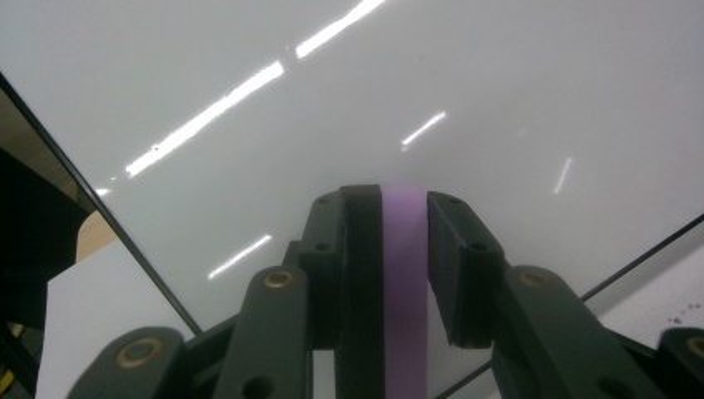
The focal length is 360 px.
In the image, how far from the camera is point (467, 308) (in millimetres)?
72

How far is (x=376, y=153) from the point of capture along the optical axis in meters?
0.149

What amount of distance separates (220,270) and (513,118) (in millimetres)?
139

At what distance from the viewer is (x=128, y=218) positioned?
140 millimetres

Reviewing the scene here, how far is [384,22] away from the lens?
0.143m

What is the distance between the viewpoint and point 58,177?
126.5 cm

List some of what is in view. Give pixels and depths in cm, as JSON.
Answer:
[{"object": "purple eraser", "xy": [404, 275], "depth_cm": 9.5}]

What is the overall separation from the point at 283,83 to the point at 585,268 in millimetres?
159

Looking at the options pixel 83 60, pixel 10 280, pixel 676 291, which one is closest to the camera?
pixel 83 60

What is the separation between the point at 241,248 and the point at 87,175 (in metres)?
0.064

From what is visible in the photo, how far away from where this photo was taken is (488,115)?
6.04 inches

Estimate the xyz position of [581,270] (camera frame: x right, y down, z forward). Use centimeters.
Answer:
(10.8, 3.3, 16.8)

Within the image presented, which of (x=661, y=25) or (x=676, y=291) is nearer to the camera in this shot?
(x=661, y=25)

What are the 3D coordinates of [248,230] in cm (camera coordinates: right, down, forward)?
(-4.2, 1.2, 14.6)

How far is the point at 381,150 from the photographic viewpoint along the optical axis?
149mm

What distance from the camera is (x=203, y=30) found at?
0.443 ft

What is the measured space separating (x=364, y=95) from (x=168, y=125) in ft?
0.253

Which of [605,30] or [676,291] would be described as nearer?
[605,30]
